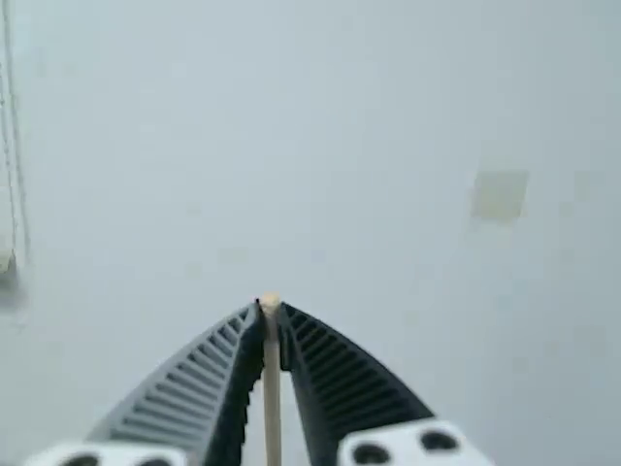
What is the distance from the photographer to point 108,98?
0.397 metres

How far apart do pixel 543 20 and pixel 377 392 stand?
0.440 metres

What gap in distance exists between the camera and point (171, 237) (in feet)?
1.434

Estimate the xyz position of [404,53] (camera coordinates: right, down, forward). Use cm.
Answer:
(9.2, -16.0, 41.0)

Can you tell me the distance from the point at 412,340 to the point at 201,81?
34.5cm

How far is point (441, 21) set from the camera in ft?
1.335

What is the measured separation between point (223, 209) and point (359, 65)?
0.611 ft

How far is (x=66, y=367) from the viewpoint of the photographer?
471mm

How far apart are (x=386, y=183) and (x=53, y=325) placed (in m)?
0.369

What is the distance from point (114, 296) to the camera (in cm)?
45.1

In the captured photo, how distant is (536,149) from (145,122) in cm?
37.3

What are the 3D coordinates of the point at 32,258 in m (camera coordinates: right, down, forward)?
(-0.266, 0.031, 0.434)

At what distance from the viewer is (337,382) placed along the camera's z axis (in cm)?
9.0

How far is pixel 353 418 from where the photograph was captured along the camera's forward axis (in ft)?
0.264

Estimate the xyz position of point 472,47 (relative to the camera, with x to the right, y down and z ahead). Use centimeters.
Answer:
(15.7, -16.8, 41.5)

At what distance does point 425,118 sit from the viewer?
42.4 centimetres

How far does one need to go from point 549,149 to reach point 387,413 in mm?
434

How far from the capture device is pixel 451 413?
50.5 cm
